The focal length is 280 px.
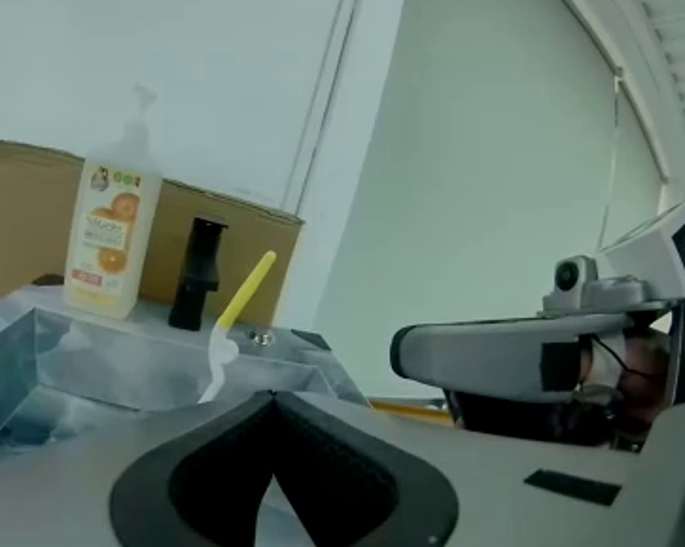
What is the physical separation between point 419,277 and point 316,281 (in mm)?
467

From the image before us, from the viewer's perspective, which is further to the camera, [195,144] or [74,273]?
[195,144]

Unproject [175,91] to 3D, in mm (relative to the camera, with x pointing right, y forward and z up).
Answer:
(-271, 379, 318)

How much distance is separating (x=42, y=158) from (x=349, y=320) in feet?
2.730

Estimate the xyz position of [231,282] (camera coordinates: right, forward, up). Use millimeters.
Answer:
(-190, 470, -18)

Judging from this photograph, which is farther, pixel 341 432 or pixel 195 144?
pixel 195 144

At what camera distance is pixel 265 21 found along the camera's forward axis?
41.3 cm

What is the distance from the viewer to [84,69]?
0.955 feet

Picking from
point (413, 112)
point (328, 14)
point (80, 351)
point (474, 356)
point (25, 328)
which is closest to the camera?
point (474, 356)

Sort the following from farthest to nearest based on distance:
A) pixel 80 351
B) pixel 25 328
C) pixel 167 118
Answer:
pixel 167 118, pixel 80 351, pixel 25 328

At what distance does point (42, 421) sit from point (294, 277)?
0.464 m

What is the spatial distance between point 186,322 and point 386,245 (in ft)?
2.012

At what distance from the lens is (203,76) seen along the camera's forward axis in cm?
39.4

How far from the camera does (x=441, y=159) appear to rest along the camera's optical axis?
2.811 ft

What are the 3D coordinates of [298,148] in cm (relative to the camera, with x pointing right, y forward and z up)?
(-7.5, 50.2, 23.3)

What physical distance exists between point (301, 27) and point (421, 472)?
0.649 meters

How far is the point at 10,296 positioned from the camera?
0.709 ft

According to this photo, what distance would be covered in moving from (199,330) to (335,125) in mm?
434

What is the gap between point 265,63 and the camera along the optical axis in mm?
436

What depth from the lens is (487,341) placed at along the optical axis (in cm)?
11.3

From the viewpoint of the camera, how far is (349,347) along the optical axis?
2.885 ft

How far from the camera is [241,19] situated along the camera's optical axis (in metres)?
0.393
